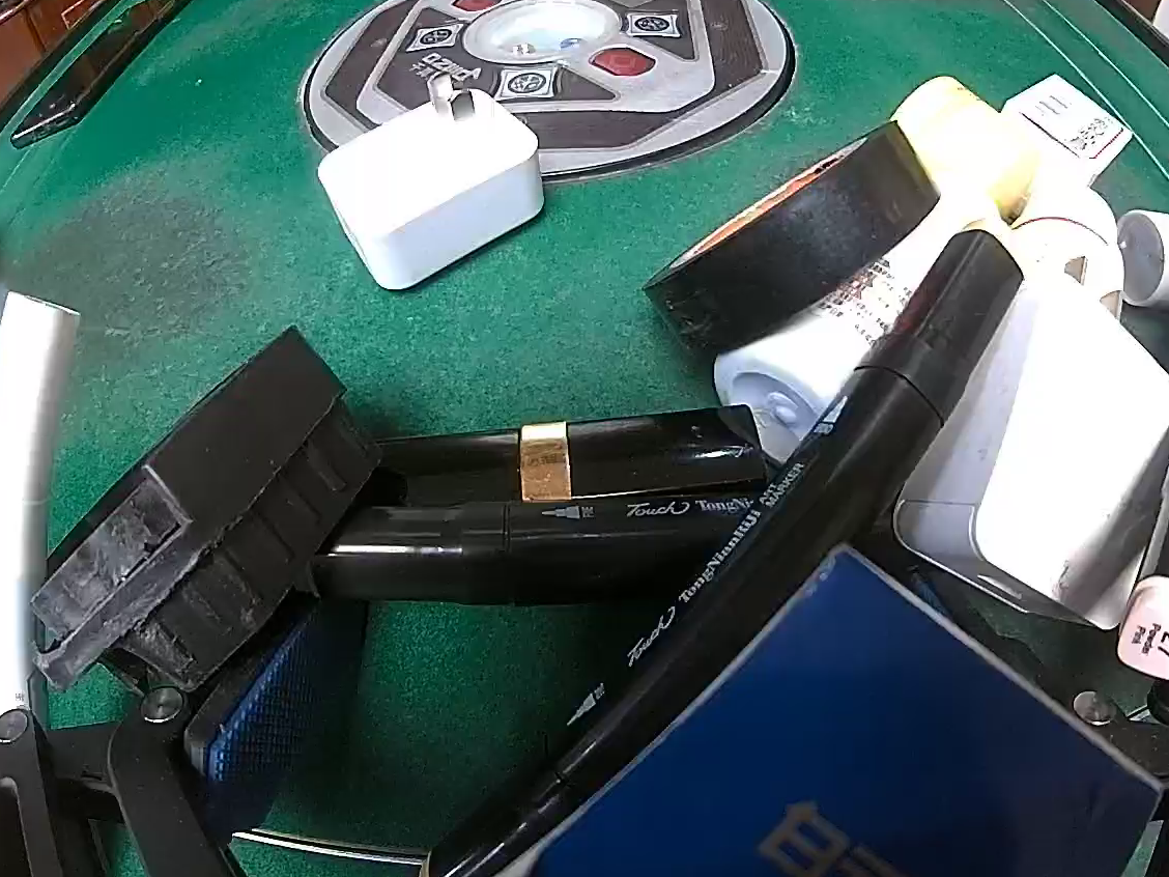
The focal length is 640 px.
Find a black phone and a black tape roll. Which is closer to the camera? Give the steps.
Black phone: at (145, 12), depth ≈ 28.2 cm
Black tape roll: at (806, 237), depth ≈ 9.8 cm
Depths: 9.8 < 28.2
Closer: black tape roll
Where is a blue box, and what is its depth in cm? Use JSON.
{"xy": [871, 822], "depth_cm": 5.2}
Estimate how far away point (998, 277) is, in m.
0.088
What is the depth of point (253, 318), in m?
0.149
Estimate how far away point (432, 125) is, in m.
0.147
